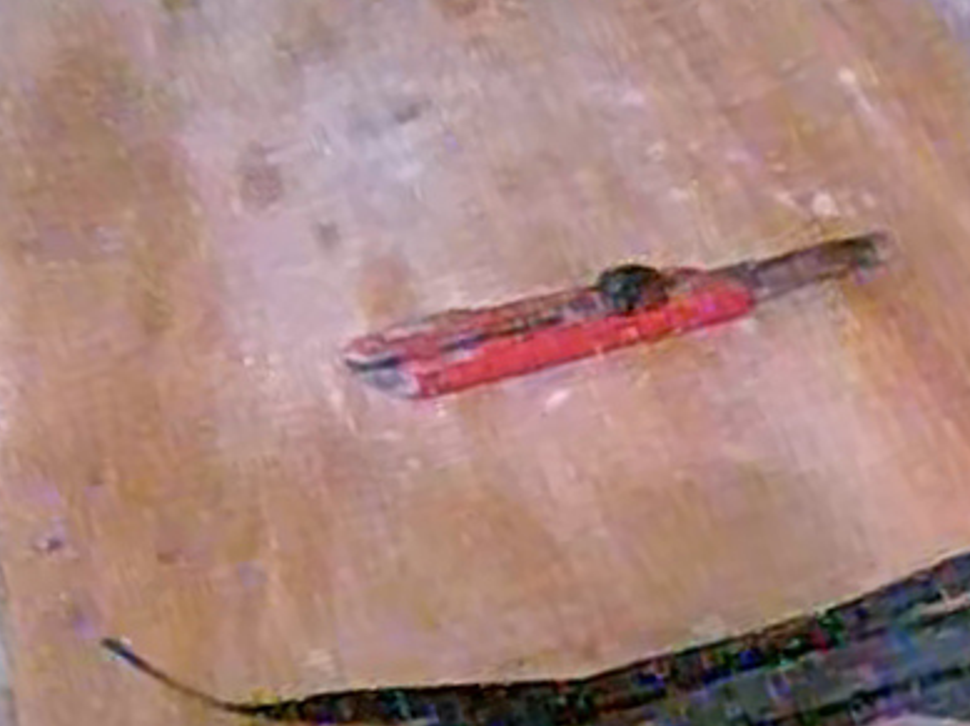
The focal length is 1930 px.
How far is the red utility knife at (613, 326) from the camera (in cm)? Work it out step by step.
Opposite edges: (357, 378), (882, 240)
Physical size parallel to the image plane ≈ 18.2 cm
Apparent size = √((882 - 357)² + (378 - 240)²) = 543 px
Distance from the camera = focal length × physical size / apparent size = 1930 × 18.2 / 543 = 64.7 cm
